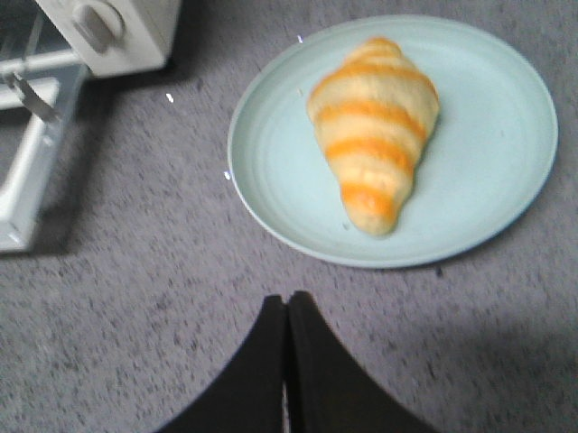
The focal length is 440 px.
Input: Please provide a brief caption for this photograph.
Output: Croissant-shaped item on a pale green plate
Input: How far should the fingers shift up or down, in the wrist frame, to be in line with the golden-brown bread at (375, 135)? Report lengths in cm. Use a full sentence.
Output: For the arm to point straight at the golden-brown bread at (375, 135), its up/down shift in the gripper's own frame is 1.9 centimeters up.
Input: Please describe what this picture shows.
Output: A croissant-shaped item with orange and cream stripes rests on a pale green plate on a dark speckled surface, with part of a white and silver object at the upper left and a dark gripper tip at the bottom.
Input: Quick check: fingertips to the pale green plate at (488, 199), along the approach axis, how far? Report lengths in cm. Use a full sentence.
Output: The fingertips would draw even with the pale green plate at (488, 199) after a forward move of 14.8 centimeters.
Input: Estimate how much forward motion is left before the fingertips come level with the golden-brown bread at (375, 135). Report lengths in cm. Use a full sentence.
Output: Moving straight along its axis, the tool tip reaches the level of the golden-brown bread at (375, 135) after 15.9 centimeters.
